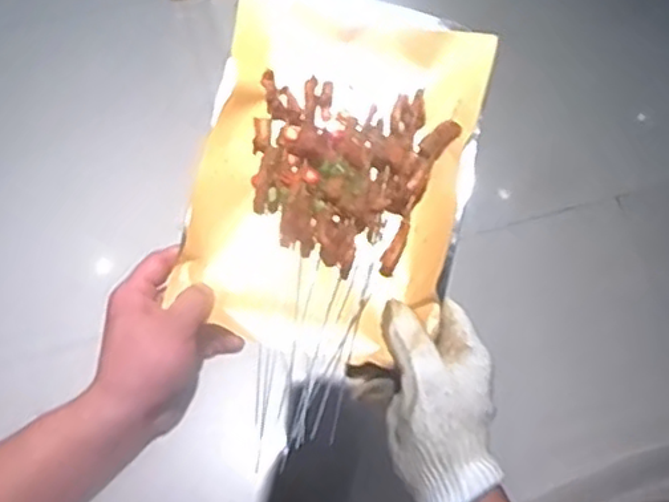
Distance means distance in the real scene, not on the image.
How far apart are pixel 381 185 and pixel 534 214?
129.3 centimetres

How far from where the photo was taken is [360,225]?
556 millimetres

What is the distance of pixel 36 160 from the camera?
2.058 meters

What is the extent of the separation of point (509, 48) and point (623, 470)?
990mm

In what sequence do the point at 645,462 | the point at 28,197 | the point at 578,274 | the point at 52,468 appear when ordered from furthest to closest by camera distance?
the point at 28,197
the point at 578,274
the point at 645,462
the point at 52,468

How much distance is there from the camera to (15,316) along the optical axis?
1.842 m

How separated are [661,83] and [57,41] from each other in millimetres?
1543

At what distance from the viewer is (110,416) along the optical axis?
49.1 cm

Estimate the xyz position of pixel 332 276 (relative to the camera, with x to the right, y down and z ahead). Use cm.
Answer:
(-0.2, 1.8, 55.4)

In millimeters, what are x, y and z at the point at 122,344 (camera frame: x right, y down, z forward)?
(-137, 60, 505)

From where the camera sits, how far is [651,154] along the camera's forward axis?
171.5cm

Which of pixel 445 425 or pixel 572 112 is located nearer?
pixel 445 425

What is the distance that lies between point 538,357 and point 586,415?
0.505 feet

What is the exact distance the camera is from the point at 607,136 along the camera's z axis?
1.775m

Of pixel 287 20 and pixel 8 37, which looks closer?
pixel 287 20

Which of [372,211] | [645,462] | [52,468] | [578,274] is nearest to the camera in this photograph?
[52,468]

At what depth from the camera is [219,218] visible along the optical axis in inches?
22.19

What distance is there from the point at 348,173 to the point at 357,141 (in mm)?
27

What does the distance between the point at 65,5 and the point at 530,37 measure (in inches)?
48.79

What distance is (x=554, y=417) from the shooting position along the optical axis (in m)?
1.646

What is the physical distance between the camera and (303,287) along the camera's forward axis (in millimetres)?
556

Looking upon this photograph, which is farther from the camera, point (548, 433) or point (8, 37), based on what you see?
point (8, 37)

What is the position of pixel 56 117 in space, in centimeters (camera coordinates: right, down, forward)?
(-75.3, -36.1, 208.8)
